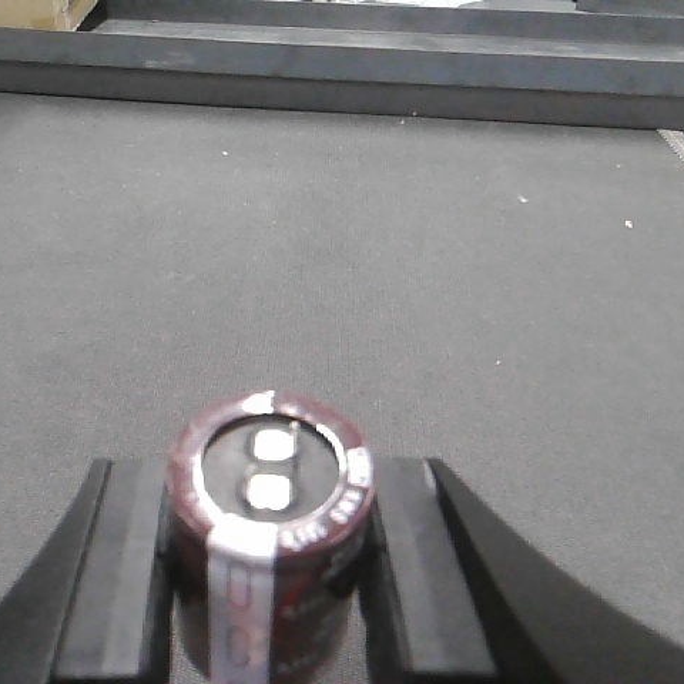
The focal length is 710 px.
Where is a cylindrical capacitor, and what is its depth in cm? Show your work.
Location: (271, 478)
Endpoints: (173, 537), (364, 537)
Span in the image = 364 - 173 = 191 px
Actual span ≈ 2.6 cm
Depth = focal length * actual span / span in the image = 710 * 2.6 / 191 = 9.7 cm
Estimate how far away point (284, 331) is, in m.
0.532
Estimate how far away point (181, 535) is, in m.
0.094
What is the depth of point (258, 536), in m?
0.093
